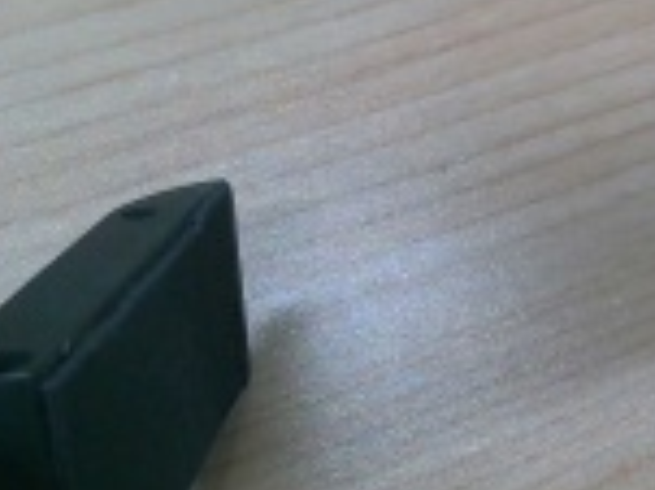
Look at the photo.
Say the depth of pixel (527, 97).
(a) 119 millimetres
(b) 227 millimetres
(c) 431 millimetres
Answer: a
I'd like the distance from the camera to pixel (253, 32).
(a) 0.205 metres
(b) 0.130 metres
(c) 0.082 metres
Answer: b
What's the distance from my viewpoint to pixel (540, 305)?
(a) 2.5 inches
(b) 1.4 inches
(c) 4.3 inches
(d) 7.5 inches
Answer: c
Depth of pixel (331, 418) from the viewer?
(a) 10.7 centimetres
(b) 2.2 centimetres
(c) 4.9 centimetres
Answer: a
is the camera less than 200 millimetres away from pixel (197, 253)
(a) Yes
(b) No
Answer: a
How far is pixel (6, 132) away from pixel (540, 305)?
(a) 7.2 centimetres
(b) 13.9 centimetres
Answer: a
